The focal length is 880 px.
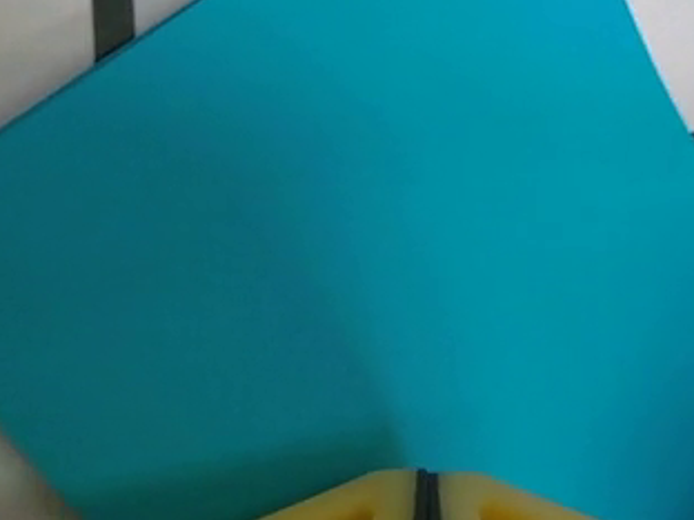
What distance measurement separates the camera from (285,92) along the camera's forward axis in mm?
90

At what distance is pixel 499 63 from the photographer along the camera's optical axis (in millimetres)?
106

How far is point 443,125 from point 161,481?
49mm

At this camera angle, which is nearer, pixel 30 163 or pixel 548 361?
pixel 30 163

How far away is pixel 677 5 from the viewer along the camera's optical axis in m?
0.128

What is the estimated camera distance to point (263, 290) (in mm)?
91

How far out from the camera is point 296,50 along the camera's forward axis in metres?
0.090

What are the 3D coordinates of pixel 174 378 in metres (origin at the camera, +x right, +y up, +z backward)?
(-0.016, -0.011, -0.086)

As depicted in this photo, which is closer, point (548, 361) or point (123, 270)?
point (123, 270)

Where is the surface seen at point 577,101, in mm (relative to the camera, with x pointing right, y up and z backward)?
(31, 21, -115)

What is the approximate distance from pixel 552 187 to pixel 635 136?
0.019 meters

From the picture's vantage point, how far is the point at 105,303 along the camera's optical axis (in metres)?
0.082

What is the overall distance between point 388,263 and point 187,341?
25 mm

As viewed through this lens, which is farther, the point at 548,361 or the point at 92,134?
the point at 548,361

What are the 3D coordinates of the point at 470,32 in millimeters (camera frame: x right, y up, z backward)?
(15, 27, -103)

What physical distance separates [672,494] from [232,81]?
94 mm

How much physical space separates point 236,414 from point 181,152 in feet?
0.088

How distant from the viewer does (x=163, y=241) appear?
8.4 cm

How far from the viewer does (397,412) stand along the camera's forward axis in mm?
102

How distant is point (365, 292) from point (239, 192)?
0.019 metres

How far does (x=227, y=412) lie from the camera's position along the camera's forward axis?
0.090 metres
